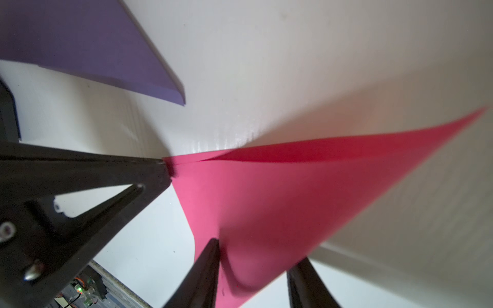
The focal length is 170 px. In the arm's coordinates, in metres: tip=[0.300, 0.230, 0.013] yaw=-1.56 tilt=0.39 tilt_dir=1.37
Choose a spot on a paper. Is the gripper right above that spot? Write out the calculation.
Paper: pixel (83, 39)
Spot straight below the gripper: (250, 249)
Offset right in the image ≈ -0.083 m
Offset up in the image ≈ 0.097 m
Image right, in the arm's axes = (cos(yaw), sin(yaw)) = (cos(-1.56), sin(-1.56)) = (0.011, -1.000)
Image up, in the arm's axes = (-sin(yaw), cos(yaw)) = (1.000, 0.011)
Move = offset right × image right + offset up × image up = -0.083 × (0.011, -1.000) + 0.097 × (1.000, 0.011) = (0.096, 0.084) m
Goal = tip + move = (0.300, 0.230) + (0.096, 0.084) = (0.396, 0.314) m
Distance to move = √(0.096² + 0.084²) = 0.128 m
Lined up (within 0.02 m)? 0.128 ≥ 0.02, so no
